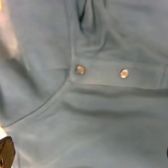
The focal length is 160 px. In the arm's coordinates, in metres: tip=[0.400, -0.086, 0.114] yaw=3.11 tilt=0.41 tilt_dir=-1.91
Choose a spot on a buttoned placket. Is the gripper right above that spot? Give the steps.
Buttoned placket: at (121, 73)
Going straight down, the gripper lands at: (79, 107)
Offset right in the image ≈ 0.059 m
Offset up in the image ≈ 0.048 m
Image right, in the arm's axes = (cos(yaw), sin(yaw)) = (cos(3.11), sin(3.11)) = (-1.000, 0.032)
Image up, in the arm's axes = (-sin(yaw), cos(yaw)) = (-0.032, -1.000)
Move = offset right * image right + offset up * image up = 0.059 * (-1.000, 0.032) + 0.048 * (-0.032, -1.000) = (-0.061, -0.046) m
Goal = tip + move = (0.400, -0.086) + (-0.061, -0.046) = (0.339, -0.132) m
Distance to move = sqrt((-0.061)^2 + (-0.046)^2) = 0.076 m
Lined up (within 0.02 m)? 0.076 >= 0.02, so no
